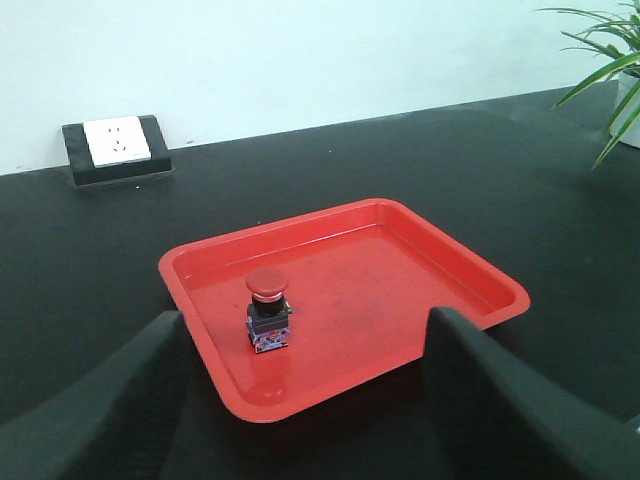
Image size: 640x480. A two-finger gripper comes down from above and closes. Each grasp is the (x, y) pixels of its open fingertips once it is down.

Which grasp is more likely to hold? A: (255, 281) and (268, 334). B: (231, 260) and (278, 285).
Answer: A

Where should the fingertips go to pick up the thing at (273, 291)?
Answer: [[226, 309], [307, 301]]

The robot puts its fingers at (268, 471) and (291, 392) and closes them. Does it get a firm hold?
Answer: Yes

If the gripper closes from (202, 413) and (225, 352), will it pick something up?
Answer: No

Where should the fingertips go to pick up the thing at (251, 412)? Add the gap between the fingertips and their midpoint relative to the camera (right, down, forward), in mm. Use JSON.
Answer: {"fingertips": [[268, 403], [302, 453]], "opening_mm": 52, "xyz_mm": [-20, 164, 390]}

